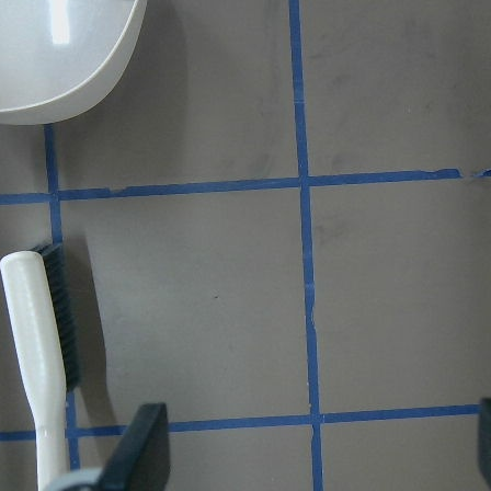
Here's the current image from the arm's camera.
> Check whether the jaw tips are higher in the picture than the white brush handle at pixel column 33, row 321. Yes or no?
no
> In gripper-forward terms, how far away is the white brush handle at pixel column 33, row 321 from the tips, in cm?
roughly 28.4 cm
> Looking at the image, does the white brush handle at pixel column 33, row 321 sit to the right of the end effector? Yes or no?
no
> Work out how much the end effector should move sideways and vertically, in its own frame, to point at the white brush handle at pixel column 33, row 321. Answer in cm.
left 23.3 cm / down 5.1 cm
